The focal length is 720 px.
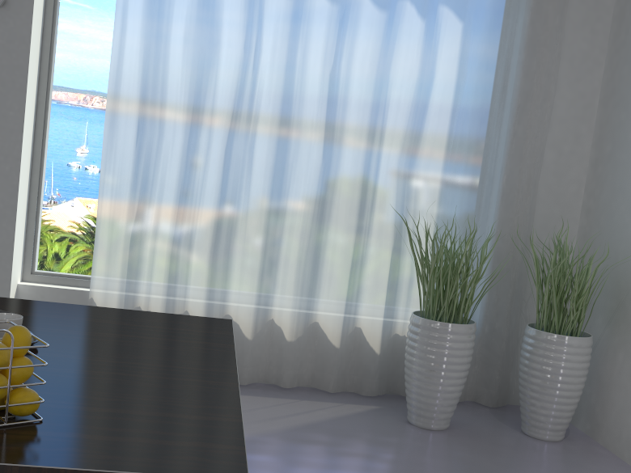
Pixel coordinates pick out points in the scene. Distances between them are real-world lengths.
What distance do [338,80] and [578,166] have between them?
1.73 meters

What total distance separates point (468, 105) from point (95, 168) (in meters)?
2.43

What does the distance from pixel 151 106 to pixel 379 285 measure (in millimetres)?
1816

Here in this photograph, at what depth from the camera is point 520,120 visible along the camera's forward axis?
4.71 metres

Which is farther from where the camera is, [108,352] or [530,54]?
[530,54]

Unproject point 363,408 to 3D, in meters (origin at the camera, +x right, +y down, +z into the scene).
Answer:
(0.30, 1.07, 4.43)

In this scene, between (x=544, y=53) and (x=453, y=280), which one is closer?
(x=453, y=280)

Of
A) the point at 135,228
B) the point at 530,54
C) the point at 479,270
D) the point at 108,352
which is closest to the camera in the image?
the point at 108,352

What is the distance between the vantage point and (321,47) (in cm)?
446

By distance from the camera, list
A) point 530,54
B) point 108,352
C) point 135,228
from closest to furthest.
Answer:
point 108,352 < point 135,228 < point 530,54

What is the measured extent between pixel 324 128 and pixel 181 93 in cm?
90

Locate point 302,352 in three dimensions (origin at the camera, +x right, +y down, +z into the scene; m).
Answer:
(-0.09, 0.75, 4.64)

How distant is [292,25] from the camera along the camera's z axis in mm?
4423

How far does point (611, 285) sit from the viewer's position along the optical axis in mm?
4407

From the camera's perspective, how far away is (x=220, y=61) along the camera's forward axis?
14.6 feet

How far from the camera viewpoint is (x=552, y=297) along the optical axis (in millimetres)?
4159

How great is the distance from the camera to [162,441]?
1248 millimetres

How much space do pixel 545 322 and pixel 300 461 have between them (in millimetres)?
1710

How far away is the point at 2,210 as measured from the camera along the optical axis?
4.23 m

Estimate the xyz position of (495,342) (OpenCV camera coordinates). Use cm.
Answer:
(120, 71, 480)

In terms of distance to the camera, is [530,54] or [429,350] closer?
[429,350]

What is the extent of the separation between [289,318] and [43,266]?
5.29ft

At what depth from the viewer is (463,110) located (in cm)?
464
